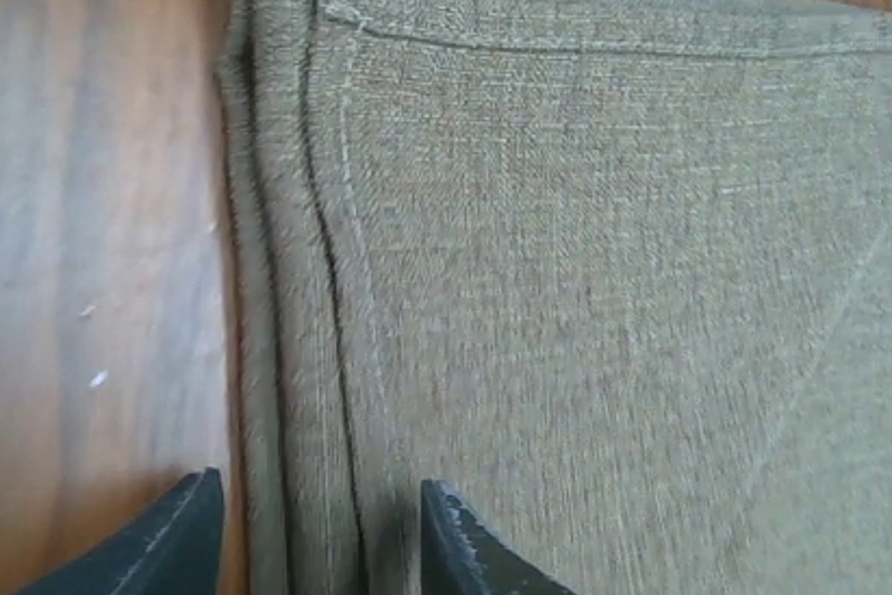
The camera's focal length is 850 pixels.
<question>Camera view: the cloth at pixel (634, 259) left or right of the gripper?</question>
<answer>Right, judging by the image.</answer>
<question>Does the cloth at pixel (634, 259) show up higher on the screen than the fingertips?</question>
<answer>Yes.</answer>
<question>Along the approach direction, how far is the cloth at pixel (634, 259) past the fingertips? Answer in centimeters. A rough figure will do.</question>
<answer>I'd say 7 cm.</answer>
